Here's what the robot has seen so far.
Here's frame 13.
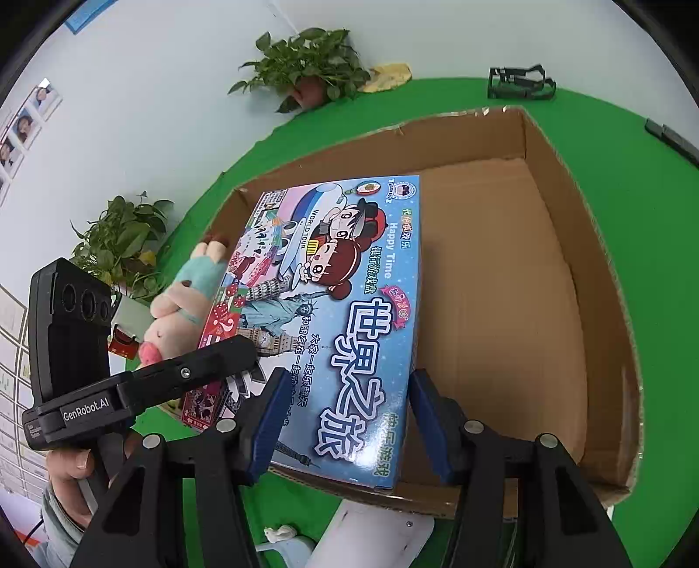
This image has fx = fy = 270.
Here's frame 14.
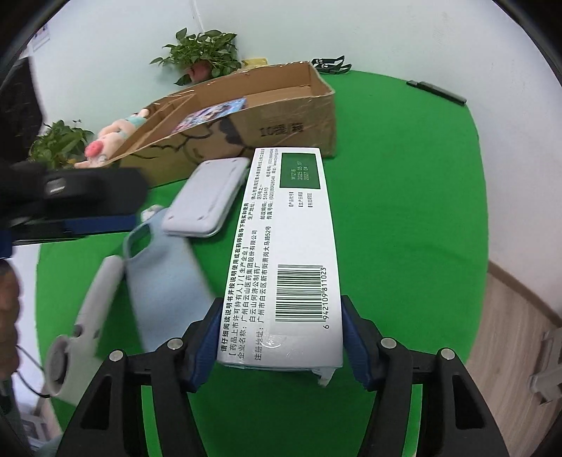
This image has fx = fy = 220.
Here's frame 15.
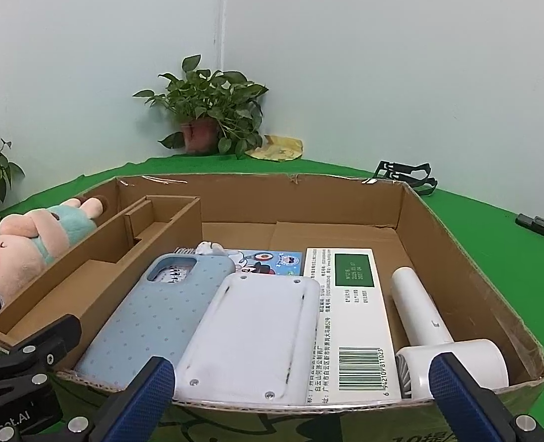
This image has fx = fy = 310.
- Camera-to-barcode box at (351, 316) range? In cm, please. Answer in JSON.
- {"value_cm": 19.4}
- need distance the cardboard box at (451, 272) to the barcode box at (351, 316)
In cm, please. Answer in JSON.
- {"value_cm": 11.5}
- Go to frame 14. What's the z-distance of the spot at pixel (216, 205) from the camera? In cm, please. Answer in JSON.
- {"value_cm": 19.1}
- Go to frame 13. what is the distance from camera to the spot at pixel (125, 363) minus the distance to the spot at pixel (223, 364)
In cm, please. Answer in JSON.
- {"value_cm": 43.3}
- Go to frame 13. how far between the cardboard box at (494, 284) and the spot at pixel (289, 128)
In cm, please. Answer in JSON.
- {"value_cm": 98.5}
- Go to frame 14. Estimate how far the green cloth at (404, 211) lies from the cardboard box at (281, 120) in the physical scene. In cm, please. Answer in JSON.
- {"value_cm": 16.4}
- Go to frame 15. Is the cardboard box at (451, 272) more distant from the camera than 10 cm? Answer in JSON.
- {"value": true}
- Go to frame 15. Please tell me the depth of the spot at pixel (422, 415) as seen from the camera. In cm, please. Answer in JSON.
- {"value_cm": 9.5}
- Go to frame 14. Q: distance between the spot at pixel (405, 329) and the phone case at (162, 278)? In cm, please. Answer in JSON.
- {"value_cm": 20.2}
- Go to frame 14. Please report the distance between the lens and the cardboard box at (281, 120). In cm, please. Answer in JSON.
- {"value_cm": 21.3}
